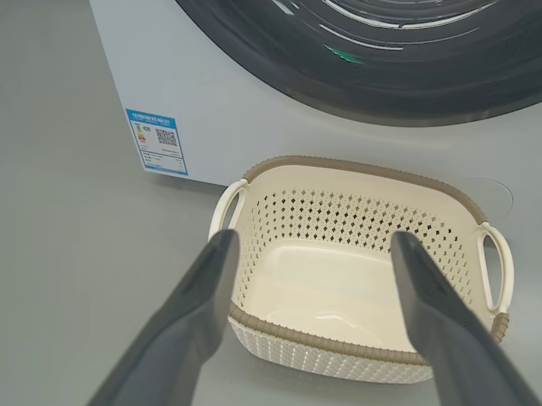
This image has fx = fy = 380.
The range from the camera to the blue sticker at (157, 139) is 551 mm.
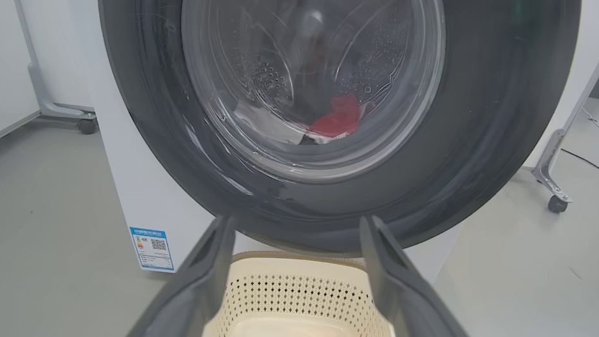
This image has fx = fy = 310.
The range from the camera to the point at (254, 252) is 539 mm.
